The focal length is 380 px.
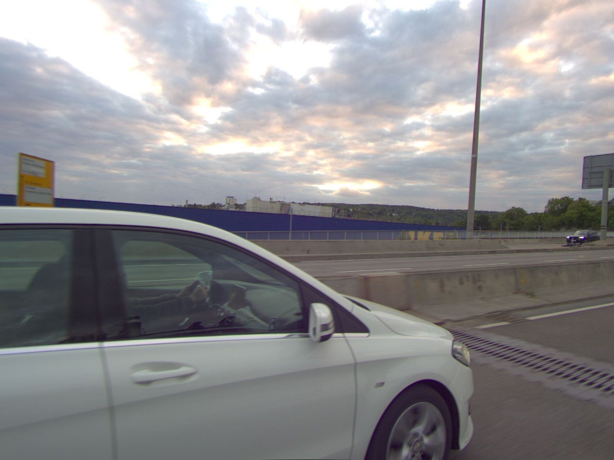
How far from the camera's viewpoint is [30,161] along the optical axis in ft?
74.3

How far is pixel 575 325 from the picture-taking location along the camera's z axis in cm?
640

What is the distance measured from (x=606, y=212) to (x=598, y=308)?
111ft

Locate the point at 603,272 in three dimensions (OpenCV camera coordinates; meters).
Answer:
(8.80, 1.21, 11.16)

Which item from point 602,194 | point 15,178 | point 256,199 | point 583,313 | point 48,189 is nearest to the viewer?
point 583,313

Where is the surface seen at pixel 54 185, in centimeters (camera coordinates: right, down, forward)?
(-1652, -282, 2487)

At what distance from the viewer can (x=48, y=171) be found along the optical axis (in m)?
24.3

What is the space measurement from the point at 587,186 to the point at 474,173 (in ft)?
41.4

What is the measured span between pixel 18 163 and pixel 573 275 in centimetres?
2704

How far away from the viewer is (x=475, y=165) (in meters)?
46.5

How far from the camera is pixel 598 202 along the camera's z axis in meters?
34.7

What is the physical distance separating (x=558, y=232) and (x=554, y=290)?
181 feet

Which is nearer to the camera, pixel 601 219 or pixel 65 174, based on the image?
pixel 65 174

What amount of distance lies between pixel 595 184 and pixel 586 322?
3656 cm

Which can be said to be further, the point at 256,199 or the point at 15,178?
the point at 256,199

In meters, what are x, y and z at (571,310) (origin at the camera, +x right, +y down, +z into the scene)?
(5.35, 1.57, 7.58)

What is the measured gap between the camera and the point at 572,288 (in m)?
9.77

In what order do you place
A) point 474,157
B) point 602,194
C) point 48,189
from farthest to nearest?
point 474,157, point 602,194, point 48,189

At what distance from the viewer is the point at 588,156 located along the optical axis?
35863mm

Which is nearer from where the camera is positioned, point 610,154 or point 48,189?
point 48,189

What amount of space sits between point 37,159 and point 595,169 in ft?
148

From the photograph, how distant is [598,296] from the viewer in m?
9.19

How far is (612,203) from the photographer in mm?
34024
